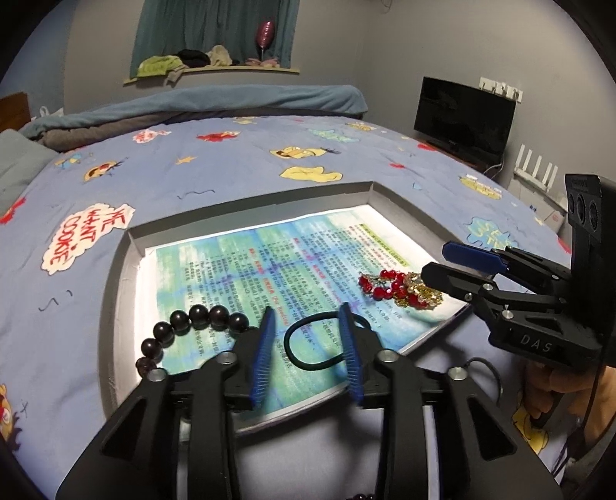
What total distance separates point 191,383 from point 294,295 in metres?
0.118

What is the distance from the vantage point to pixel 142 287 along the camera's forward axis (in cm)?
16.5

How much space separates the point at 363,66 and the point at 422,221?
99.27 inches

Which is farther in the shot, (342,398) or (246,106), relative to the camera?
(246,106)

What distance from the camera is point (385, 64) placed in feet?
5.208

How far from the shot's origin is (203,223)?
21.4 centimetres

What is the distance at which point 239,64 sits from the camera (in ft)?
5.790

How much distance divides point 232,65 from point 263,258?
8.277ft

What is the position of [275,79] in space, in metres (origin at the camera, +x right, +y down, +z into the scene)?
(-0.312, -1.625, 1.746)

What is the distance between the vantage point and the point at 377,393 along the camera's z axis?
0.063 m

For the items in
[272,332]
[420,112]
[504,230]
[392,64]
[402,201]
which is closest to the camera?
[272,332]

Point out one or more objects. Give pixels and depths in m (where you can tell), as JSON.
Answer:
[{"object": "shallow grey tray", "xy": [127, 269], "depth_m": 0.161}, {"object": "dark bead bracelet", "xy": [200, 319]}, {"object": "blue cartoon bedspread", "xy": [231, 165], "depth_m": 0.388}, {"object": "black hair tie", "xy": [308, 346]}, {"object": "TV", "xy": [462, 115], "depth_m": 1.047}]

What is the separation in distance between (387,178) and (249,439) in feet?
1.402

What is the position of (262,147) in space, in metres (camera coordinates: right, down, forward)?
(-0.104, -0.241, 0.491)

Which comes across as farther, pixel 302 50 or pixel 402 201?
pixel 302 50

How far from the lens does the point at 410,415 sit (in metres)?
0.049

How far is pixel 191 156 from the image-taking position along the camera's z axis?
1.414ft

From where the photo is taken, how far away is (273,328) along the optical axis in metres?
0.112
